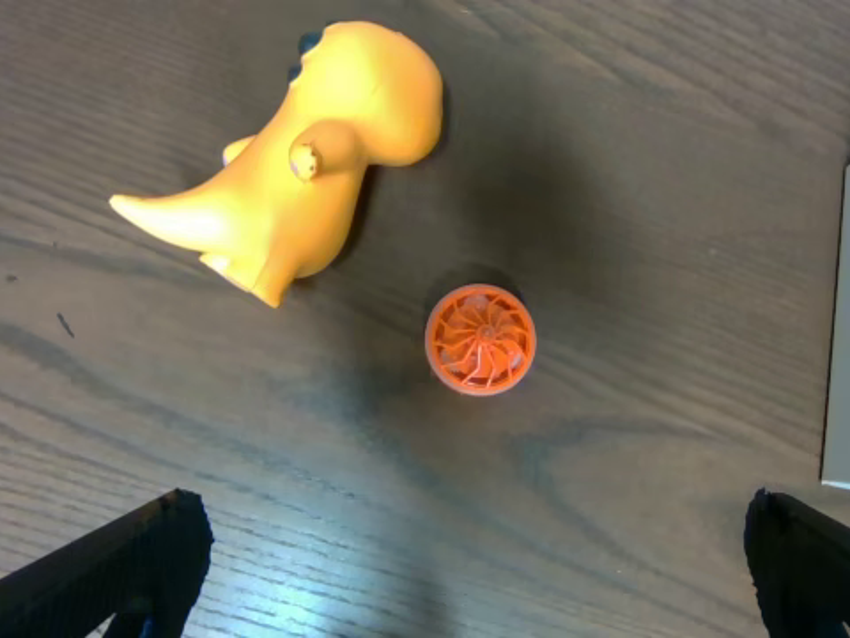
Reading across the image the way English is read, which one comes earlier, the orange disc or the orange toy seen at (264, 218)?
the orange toy

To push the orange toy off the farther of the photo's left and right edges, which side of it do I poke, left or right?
left

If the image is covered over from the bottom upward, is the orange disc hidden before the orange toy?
yes

